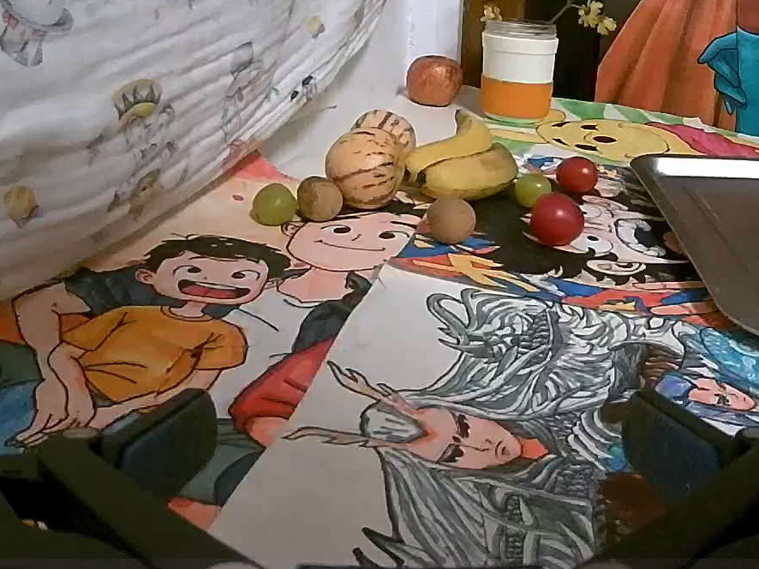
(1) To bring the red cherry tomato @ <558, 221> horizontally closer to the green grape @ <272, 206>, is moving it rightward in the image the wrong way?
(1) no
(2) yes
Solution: (2) yes
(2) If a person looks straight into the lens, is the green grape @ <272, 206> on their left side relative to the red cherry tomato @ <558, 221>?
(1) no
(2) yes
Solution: (1) no
